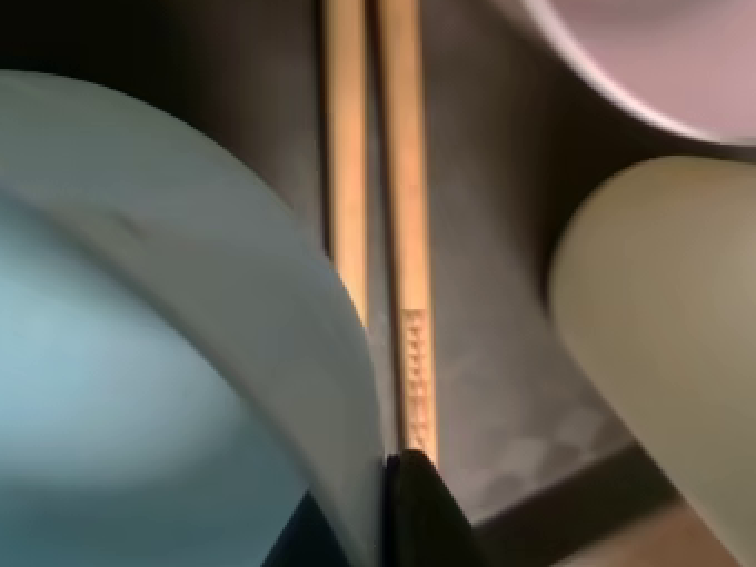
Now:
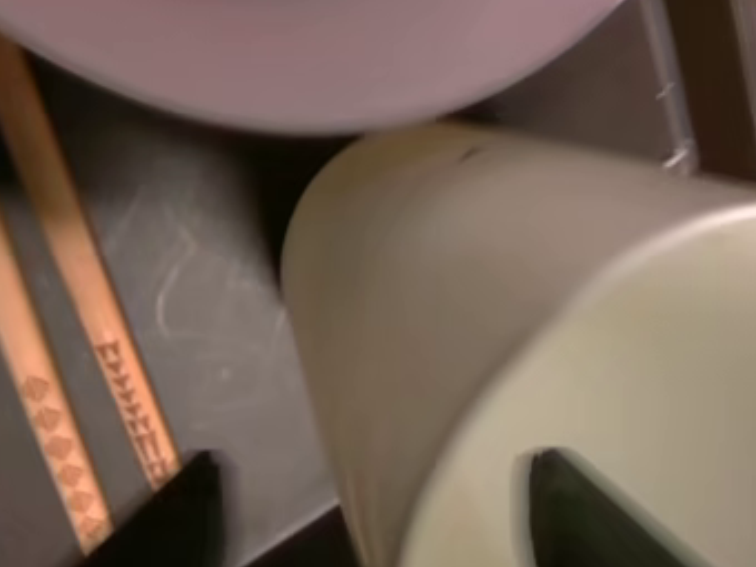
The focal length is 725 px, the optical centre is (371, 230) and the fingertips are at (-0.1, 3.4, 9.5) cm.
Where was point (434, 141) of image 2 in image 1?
[732, 166]
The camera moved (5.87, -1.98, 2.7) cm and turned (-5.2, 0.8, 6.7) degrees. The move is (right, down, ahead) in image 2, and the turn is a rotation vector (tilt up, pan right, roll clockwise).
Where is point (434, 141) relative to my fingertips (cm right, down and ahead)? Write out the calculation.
Match in image 1: (732, 166)
Lens distortion: small
Without the rotation = (732, 166) rotated by (5.2, -0.8, -6.7) degrees = (711, 58)
Parallax in x = 711 - 434 = 277 px
Pixels from centre = 711 - 371 = 340 px
Depth = (focal length · move right - pixels from centre · move ahead) / parallax = (725 · 5.87 - 340 · 2.7) / 277 = (4255.75 - 918) / 277 = 3337.75 / 277 = 12.0 cm
Right of the camera = (x - centre x) · depth / focal length = (434 - 371) · 12.0 / 725 = 1.0 cm
Down from the camera = (y - centre y) · depth / focal length = (141 - 230) · 12.0 / 725 = -1.5 cm
Offset = (right, down, depth) - fingertips = (1.0, -1.5, 12.0) - (-0.1, 3.4, 9.5) = (1.1, -4.9, 2.5) cm
Between the fingers? no
